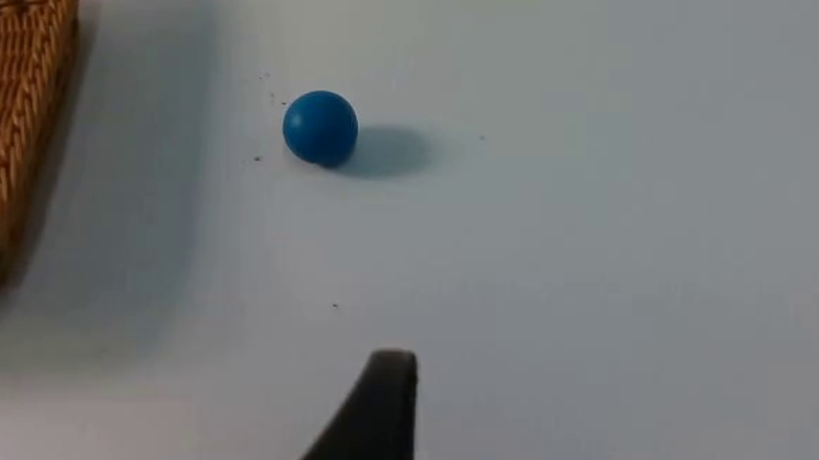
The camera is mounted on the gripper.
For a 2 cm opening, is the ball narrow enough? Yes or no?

No.

